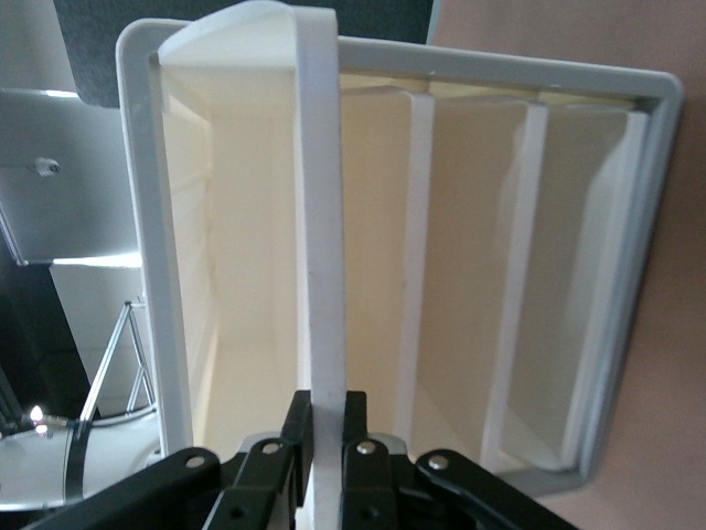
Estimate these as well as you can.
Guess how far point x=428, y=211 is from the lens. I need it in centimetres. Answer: 24.8 cm
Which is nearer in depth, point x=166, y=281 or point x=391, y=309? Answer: Point x=166, y=281
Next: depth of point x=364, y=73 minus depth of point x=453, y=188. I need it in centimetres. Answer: -5.3 cm
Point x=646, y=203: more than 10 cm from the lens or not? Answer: Yes
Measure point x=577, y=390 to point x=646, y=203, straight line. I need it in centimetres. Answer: 13.3 cm
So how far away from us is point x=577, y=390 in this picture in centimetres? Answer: 29.8 cm
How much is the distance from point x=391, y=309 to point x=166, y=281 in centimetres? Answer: 12.4 cm
